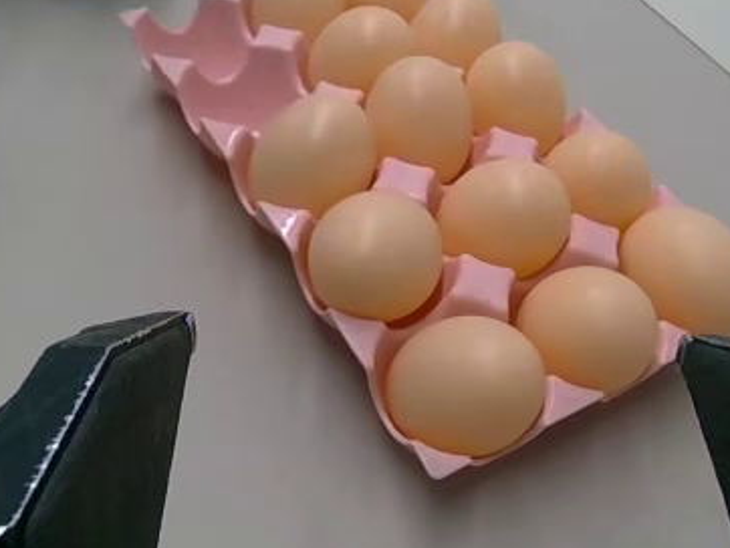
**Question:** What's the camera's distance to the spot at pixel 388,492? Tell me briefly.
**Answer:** 0.225 metres from the camera.

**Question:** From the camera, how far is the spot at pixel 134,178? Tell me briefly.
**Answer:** About 0.302 metres.

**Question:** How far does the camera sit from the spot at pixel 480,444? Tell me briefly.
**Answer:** 0.208 metres, roughly.

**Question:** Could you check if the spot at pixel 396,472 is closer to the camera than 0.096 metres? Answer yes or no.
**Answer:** No

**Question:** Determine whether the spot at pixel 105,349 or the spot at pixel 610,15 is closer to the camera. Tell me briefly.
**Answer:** Should be the spot at pixel 105,349.

